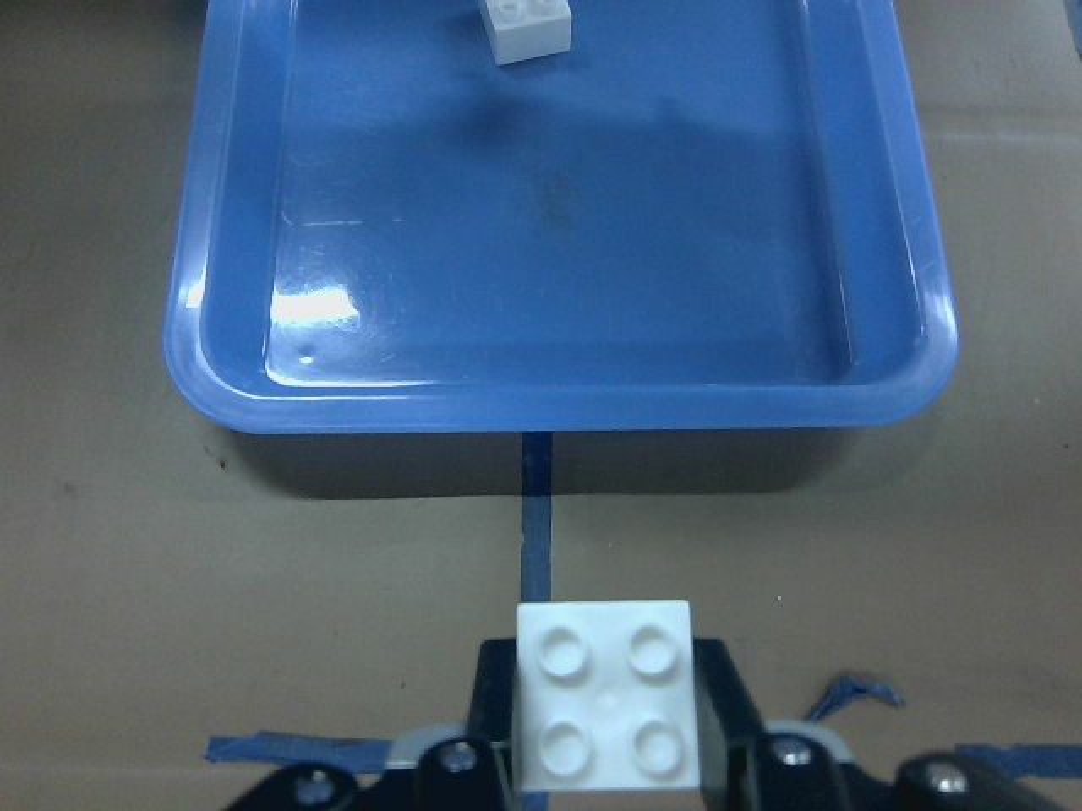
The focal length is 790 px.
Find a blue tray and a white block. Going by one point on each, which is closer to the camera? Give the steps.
Blue tray: at (666, 223), depth ≈ 30.8 cm
White block: at (606, 668), depth ≈ 14.5 cm
Compare the depths: 14.5 < 30.8
Answer: white block
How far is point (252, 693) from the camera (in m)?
0.251
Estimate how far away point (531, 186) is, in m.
0.312
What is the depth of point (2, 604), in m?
0.257
